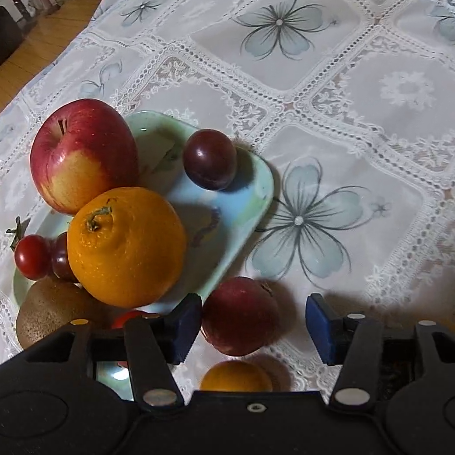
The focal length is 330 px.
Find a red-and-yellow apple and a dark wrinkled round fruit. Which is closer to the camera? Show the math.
Red-and-yellow apple: pixel (85, 149), depth ≈ 16.0 cm
Dark wrinkled round fruit: pixel (209, 155), depth ≈ 18.7 cm
Depths: 16.0 < 18.7
Closer to the camera: red-and-yellow apple
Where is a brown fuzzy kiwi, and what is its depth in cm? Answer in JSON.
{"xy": [53, 302], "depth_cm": 15.5}
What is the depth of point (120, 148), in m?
0.178
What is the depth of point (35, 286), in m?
0.160
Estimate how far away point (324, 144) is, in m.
0.203
